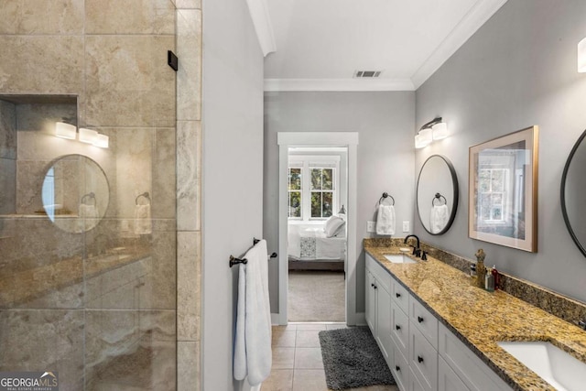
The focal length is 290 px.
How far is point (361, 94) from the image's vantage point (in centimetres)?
322

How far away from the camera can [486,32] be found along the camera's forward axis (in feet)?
6.36

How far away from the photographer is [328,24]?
7.10 ft

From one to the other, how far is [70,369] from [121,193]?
498 millimetres

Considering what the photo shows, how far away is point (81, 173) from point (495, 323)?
5.48 ft

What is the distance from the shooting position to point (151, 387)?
3.06 ft

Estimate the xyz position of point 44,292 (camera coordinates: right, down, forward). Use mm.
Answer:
(-667, 261, 766)

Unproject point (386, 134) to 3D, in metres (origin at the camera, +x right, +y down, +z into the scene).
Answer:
(1.06, -0.69, 3.21)

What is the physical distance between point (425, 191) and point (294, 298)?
2.25 m

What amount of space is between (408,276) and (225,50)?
1.84m

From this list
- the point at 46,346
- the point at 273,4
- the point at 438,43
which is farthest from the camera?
the point at 438,43

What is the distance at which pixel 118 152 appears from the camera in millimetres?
842

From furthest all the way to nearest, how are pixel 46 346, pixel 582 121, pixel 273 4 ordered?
pixel 273 4 > pixel 582 121 > pixel 46 346

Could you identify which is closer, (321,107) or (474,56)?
(474,56)

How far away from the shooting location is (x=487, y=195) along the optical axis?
193cm

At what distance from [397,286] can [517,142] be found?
3.87 ft

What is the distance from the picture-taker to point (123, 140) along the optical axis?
857 millimetres

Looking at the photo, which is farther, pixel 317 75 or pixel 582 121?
pixel 317 75

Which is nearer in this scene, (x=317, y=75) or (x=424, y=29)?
(x=424, y=29)

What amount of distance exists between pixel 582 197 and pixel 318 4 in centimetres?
183

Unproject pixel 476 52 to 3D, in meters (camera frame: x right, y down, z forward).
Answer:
(1.33, -1.03, 2.06)

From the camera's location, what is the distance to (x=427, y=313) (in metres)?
1.56

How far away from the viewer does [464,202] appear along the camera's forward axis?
225cm
